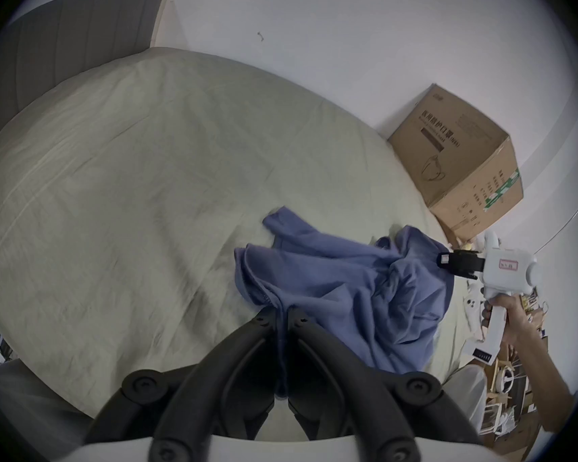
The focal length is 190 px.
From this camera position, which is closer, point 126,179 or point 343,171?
point 126,179

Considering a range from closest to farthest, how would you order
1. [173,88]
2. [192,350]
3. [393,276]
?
[192,350] → [393,276] → [173,88]

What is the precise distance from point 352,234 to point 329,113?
0.604m

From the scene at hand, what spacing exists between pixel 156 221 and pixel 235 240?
9.3 cm

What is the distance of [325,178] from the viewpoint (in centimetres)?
36.5

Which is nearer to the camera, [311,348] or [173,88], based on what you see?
[311,348]

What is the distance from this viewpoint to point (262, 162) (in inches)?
12.04

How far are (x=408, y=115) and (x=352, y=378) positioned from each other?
1.321 m

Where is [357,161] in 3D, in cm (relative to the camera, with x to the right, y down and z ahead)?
(20.0, -20.1, 50.9)

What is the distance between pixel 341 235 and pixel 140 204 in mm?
284

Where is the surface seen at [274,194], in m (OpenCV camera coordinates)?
(-0.022, -0.053, 0.277)

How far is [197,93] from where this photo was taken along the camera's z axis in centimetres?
34.7

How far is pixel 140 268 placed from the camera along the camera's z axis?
14.6 cm

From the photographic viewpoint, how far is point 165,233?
0.576ft

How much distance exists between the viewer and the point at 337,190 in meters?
0.365

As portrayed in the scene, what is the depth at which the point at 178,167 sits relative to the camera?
22.3 centimetres

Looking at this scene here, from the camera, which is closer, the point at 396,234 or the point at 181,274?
the point at 181,274

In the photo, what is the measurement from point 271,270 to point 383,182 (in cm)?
47.9

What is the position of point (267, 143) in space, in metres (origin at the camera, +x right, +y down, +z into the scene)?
(-0.041, -0.169, 0.343)

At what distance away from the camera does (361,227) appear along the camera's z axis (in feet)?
1.107

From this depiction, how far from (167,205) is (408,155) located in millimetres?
1072

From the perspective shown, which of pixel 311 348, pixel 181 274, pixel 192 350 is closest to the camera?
pixel 311 348

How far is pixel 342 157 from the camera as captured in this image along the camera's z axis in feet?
1.528
